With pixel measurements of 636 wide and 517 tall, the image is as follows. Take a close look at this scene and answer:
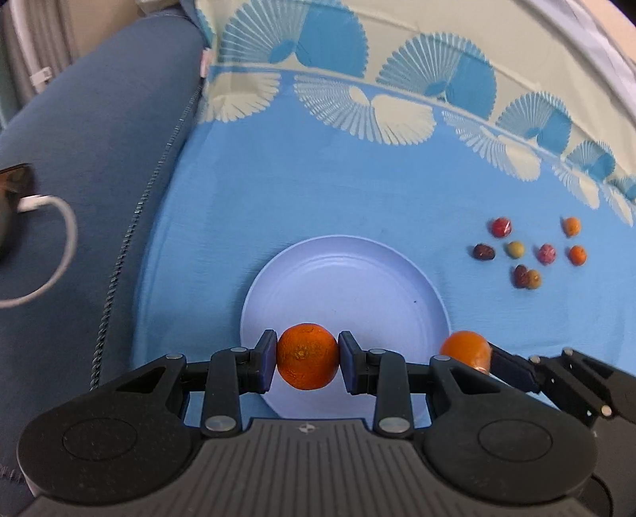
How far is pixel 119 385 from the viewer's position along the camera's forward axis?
0.227ft

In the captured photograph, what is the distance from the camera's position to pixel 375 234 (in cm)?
34.5

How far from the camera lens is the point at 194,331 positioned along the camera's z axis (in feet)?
0.833

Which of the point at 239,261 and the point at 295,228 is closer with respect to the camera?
the point at 239,261

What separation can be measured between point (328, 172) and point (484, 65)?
431 mm

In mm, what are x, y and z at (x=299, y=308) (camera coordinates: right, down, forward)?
(-9, 40, 275)

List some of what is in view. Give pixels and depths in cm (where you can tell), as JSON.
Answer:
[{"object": "blue patterned cloth", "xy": [357, 191], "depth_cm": 37.6}, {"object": "dark blue armrest", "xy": [80, 179], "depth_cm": 17.5}, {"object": "white cable", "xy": [72, 237]}, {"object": "pale blue plate", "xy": [346, 278], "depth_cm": 29.7}]

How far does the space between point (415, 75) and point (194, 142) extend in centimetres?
42.0

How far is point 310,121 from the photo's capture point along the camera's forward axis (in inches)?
17.17

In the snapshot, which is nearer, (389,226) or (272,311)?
(272,311)

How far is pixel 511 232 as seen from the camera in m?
0.382

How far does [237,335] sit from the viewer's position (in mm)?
258

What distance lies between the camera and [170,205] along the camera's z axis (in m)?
0.302

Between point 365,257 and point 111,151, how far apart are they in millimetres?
274

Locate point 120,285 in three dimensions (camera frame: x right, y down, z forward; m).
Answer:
(-0.172, 0.018, 0.229)

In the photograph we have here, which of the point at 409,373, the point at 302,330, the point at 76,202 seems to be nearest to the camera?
the point at 409,373

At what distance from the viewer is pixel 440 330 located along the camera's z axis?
0.272 metres

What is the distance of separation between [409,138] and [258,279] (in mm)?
365
